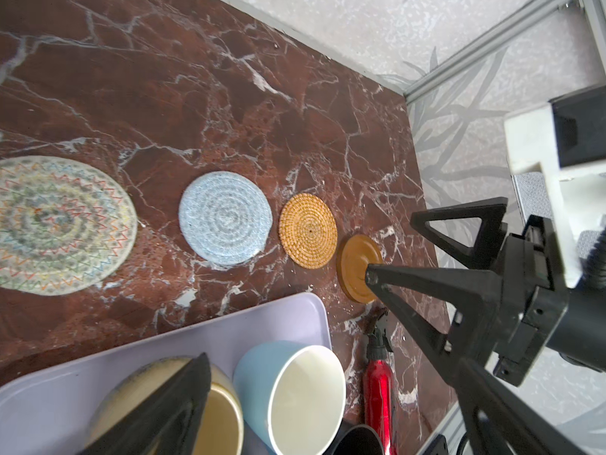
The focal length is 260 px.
### What's the remaining forward stroke to the light blue cup at column 300, row 387 (millimeters)?
114 millimetres ahead.

### Horizontal alignment with the light blue cup at column 300, row 387 requires moving which way, left or right?
Left, judging by the image.

### What's the fingertip-to-target distance if the target is the tray at column 33, row 419 (millimeters)?
About 246 millimetres straight-line.

### I want to point straight at the light blue cup at column 300, row 387. In my camera view, up or down?
Down in the wrist-cam view.

